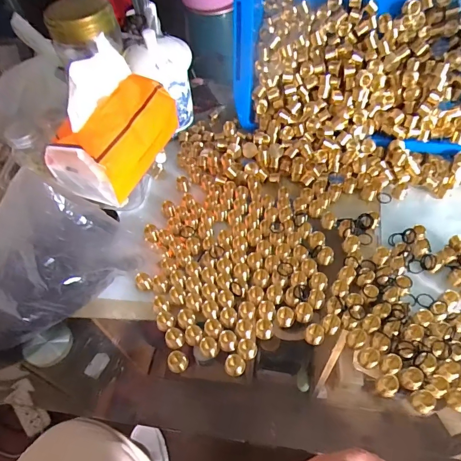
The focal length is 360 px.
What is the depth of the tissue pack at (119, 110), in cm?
42.5
